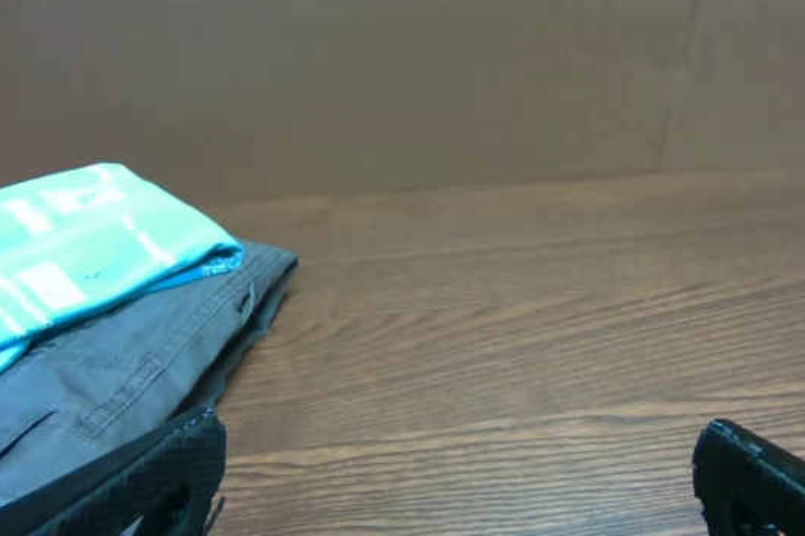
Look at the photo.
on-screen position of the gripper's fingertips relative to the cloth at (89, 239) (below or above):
below
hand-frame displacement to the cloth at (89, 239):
24.7 cm left; 5.8 cm down; 22.7 cm forward
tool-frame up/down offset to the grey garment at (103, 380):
9.4 cm down
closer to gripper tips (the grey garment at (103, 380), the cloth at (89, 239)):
grey garment
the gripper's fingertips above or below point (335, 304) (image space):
below
